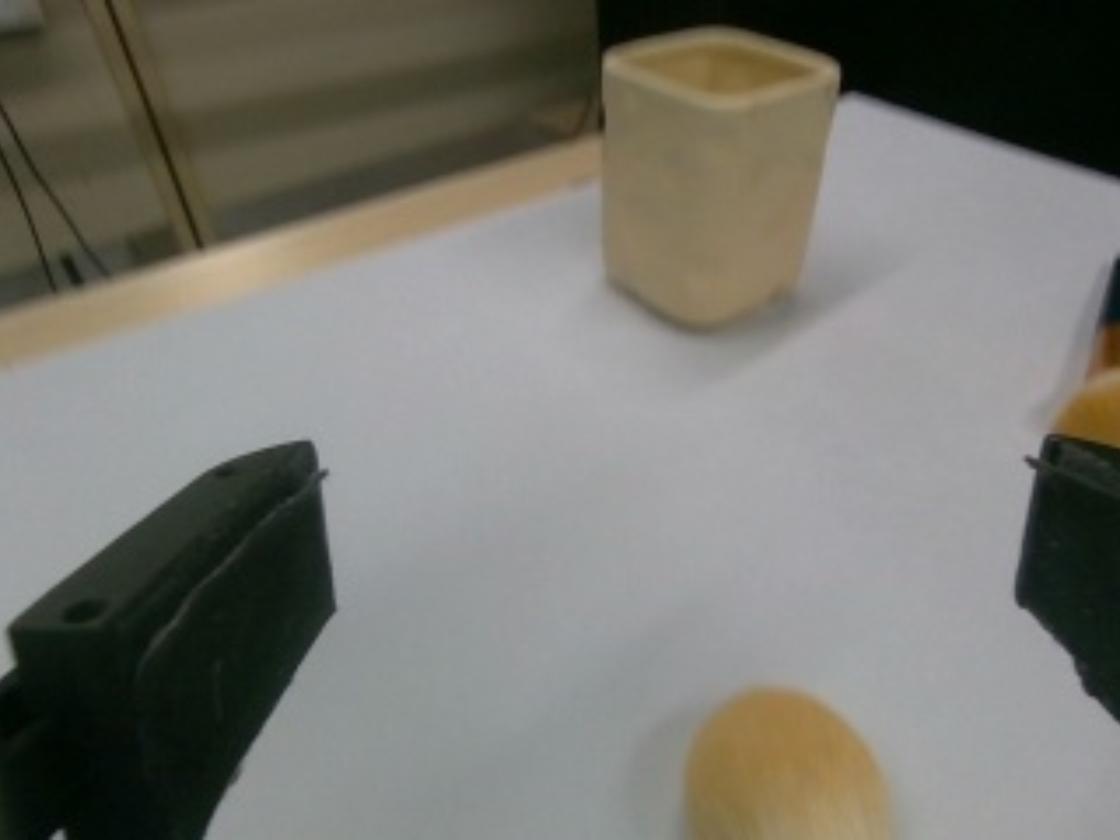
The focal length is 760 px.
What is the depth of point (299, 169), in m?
1.492
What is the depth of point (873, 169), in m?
0.502
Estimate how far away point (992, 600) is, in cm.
24.7
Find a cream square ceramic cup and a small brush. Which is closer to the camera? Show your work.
Cream square ceramic cup: at (677, 236), depth ≈ 32.8 cm
Small brush: at (785, 782), depth ≈ 17.0 cm
Comparison: 17.0 < 32.8
Closer: small brush
